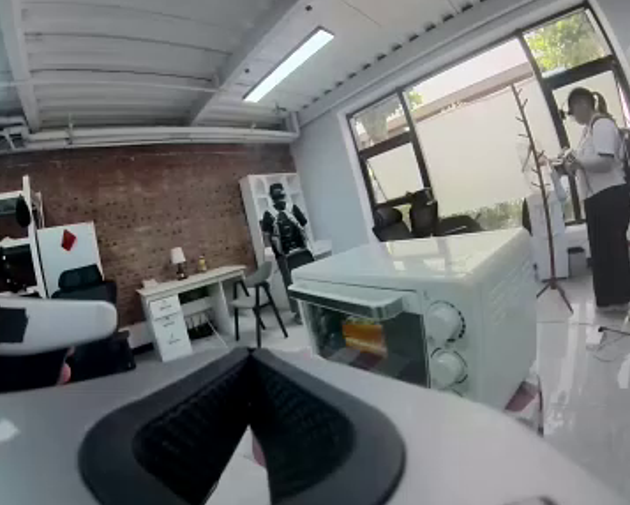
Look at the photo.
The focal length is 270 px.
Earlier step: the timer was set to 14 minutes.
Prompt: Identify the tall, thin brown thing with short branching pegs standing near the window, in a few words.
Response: A coat rack

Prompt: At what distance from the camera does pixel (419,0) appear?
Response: 6.2 feet

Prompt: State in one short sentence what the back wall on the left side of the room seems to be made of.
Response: It seems to be made of bricks.

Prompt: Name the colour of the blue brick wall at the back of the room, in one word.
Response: Brown

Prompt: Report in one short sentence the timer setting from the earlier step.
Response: The timer was set to 14 minutes.

